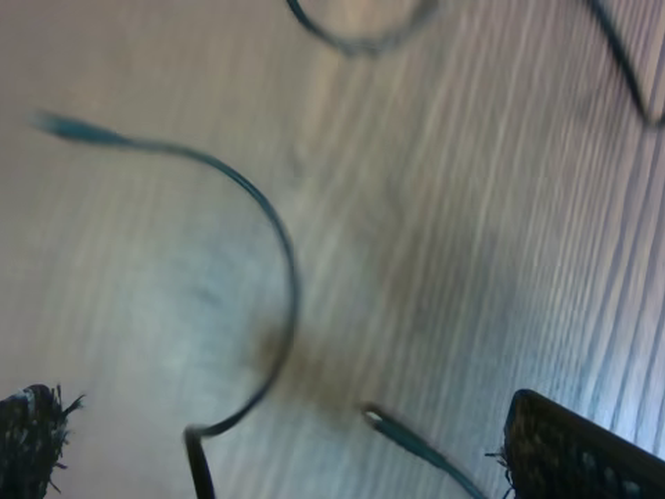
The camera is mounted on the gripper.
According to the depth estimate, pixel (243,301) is nine inches from the camera.
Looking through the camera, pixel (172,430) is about nine inches away.
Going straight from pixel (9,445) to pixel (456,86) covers ten inches.
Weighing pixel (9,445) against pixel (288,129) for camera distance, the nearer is pixel (9,445).
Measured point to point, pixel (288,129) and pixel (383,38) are three inches apart.
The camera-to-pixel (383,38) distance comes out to ten inches.
